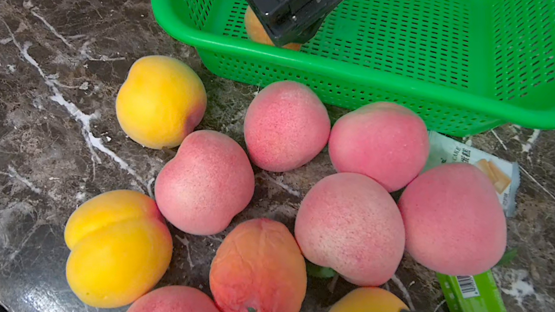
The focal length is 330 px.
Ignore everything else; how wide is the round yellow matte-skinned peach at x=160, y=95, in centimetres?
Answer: 7.3 cm
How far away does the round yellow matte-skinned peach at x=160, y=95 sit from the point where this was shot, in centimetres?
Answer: 28.0 cm
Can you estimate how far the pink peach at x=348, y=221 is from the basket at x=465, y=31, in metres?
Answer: 0.303 m
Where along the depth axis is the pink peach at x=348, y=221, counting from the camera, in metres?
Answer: 0.225 m
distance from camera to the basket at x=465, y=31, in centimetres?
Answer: 38.4 cm
